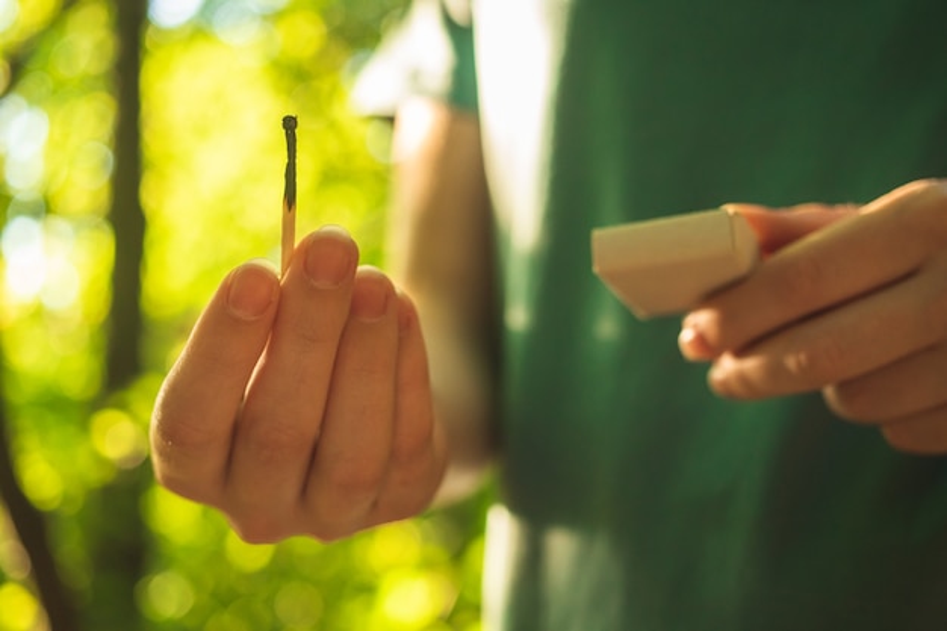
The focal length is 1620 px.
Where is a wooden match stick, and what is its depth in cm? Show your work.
Position in the image: (289, 192)
Edge pixels: (285, 274), (291, 117)
Span in the image = √((291 - 285)² + (274 - 117)²) = 157 px
Physical span ≈ 3.9 cm
Distance from the camera = focal length · physical span / span in the image = 1620 · 3.9 / 157 = 40.2 cm
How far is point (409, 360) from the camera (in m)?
0.449
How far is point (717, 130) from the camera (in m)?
0.569
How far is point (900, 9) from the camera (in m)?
0.535
